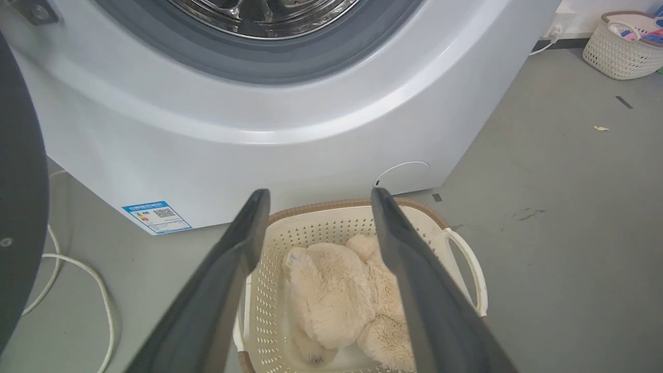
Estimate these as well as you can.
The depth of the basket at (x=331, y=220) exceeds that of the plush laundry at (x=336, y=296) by 8cm.
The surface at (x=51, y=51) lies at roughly 22cm from the camera.
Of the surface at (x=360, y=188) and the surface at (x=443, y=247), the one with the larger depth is the surface at (x=360, y=188).
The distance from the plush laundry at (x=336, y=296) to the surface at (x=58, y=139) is 38cm.
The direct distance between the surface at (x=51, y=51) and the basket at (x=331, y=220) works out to 38cm.
